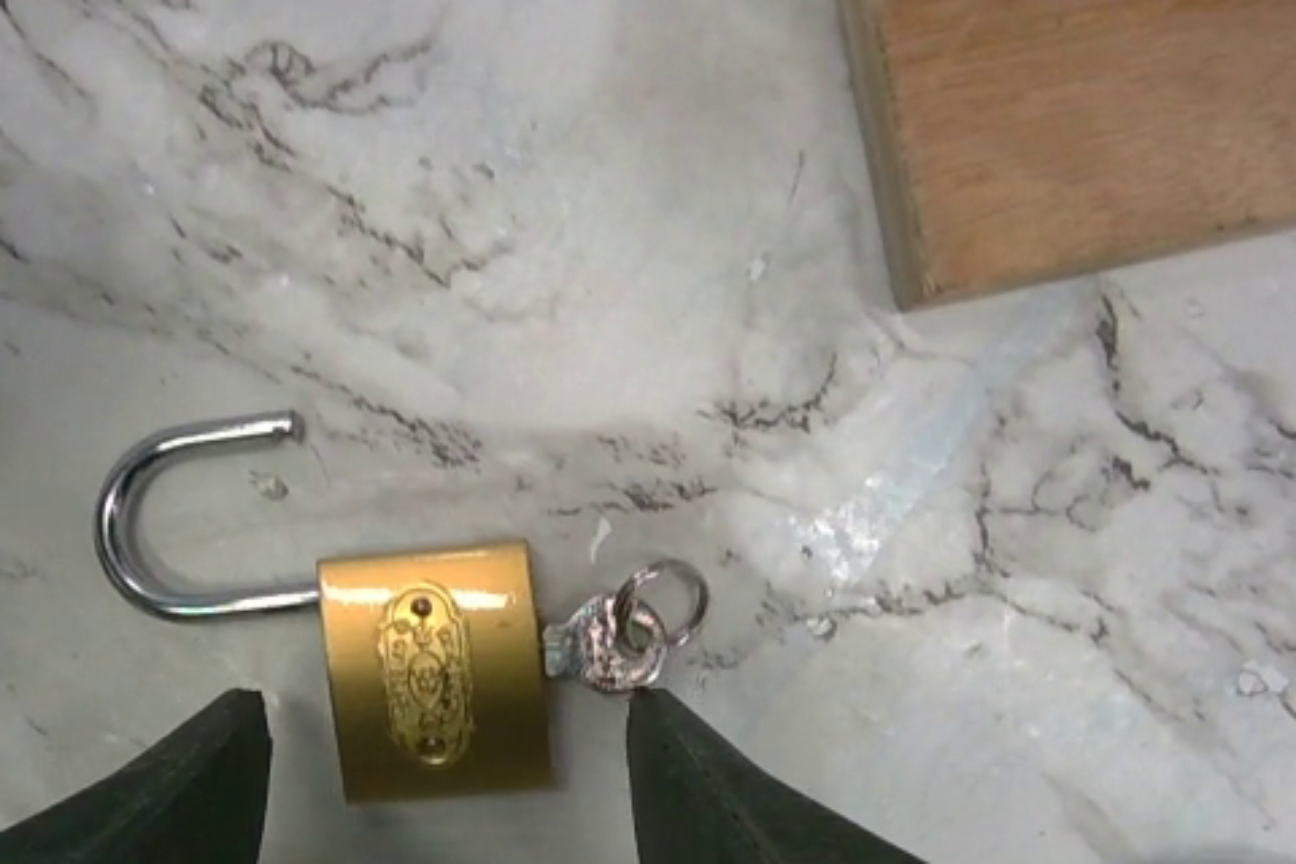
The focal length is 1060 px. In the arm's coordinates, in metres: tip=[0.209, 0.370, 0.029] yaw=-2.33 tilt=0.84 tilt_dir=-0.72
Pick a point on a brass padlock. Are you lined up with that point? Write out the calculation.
Brass padlock: at (438, 665)
Spot straight below the gripper: (448, 715)
Offset right in the picture ≈ -0.001 m
Offset up in the picture ≈ 0.007 m
Picture right, in the arm's axes = (cos(yaw), sin(yaw)) = (cos(-2.33), sin(-2.33)) = (-0.688, -0.725)
Picture up, in the arm's axes = (-sin(yaw), cos(yaw)) = (0.725, -0.688)
Move = offset right × picture right + offset up × picture up = -0.001 × (-0.688, -0.725) + 0.007 × (0.725, -0.688) = (0.006, -0.004) m
Target = tip + move = (0.209, 0.370) + (0.006, -0.004) = (0.215, 0.366) m
Distance to move = √(0.006² + (-0.004)²) = 0.007 m
Lined up (within 0.02 m)? 0.007 < 0.02, so yes
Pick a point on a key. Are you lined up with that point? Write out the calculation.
Key: at (627, 633)
Spot straight below the gripper: (448, 715)
Offset right in the picture ≈ 0.026 m
Offset up in the picture ≈ 0.011 m
Picture right, in the arm's axes = (cos(yaw), sin(yaw)) = (cos(-2.33), sin(-2.33)) = (-0.688, -0.725)
Picture up, in the arm's axes = (-sin(yaw), cos(yaw)) = (0.725, -0.688)
Move = offset right × picture right + offset up × picture up = 0.026 × (-0.688, -0.725) + 0.011 × (0.725, -0.688) = (-0.010, -0.026) m
Target = tip + move = (0.209, 0.370) + (-0.010, -0.026) = (0.199, 0.344) m
Distance to move = √((-0.010)² + (-0.026)²) = 0.028 m
Lined up (within 0.02 m)? 0.028 ≥ 0.02, so no
